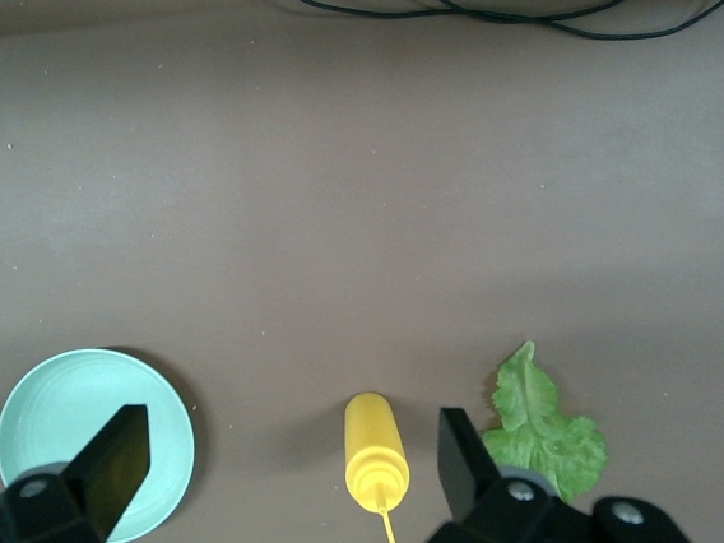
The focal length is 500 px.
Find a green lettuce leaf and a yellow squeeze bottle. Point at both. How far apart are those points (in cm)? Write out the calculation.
Green lettuce leaf: at (547, 441), depth ≈ 48.5 cm
Yellow squeeze bottle: at (376, 472), depth ≈ 35.2 cm
Offset across the image ≈ 18.5 cm
Depth offset = 48.5 − 35.2 = 13.3 cm
Total distance = √(offset across the image² + depth offset²) = √(18.5² + 13.3²) = 22.8 cm
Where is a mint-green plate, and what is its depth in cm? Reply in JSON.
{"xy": [68, 397], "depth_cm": 50.4}
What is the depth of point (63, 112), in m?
0.504
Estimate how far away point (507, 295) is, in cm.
49.6
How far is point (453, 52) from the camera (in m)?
0.492
